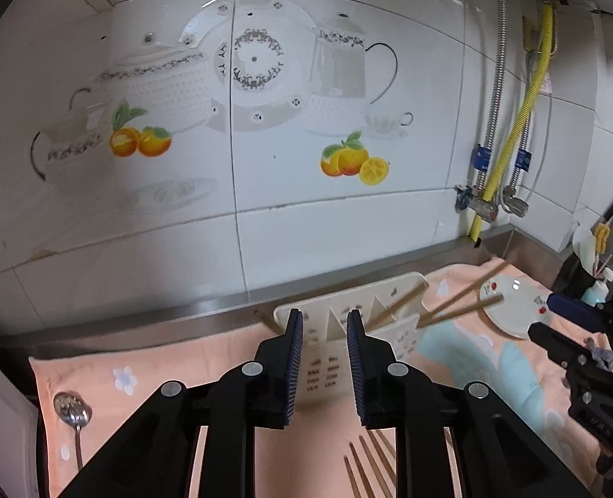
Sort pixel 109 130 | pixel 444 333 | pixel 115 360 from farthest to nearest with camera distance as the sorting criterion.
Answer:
pixel 444 333, pixel 115 360, pixel 109 130

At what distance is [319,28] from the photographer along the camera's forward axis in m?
0.21

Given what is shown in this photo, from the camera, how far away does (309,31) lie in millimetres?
210

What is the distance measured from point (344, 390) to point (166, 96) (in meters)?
0.39

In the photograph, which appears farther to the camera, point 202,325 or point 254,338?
point 254,338

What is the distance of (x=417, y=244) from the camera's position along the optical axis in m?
0.43

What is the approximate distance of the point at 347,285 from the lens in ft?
1.22

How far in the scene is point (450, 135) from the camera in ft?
1.13

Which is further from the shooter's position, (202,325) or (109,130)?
(202,325)

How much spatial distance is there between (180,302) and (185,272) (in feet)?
0.15

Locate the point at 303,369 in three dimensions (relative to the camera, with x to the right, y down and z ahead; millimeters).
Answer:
(-4, 124, 257)

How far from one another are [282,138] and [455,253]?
0.39 m

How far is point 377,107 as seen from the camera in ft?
0.93

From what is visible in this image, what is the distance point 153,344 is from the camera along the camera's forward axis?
0.952 feet

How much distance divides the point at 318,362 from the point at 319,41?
0.34m

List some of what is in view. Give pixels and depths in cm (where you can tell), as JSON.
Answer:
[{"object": "peach towel", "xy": [157, 361], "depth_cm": 29.1}, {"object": "metal spoon", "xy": [73, 413]}, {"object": "steel worktop", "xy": [170, 317], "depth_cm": 29.4}, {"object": "white plate", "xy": [516, 304], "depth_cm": 43.7}]

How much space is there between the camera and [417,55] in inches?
10.22

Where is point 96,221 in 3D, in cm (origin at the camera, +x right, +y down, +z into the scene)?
(-22.7, -2.9, 22.2)
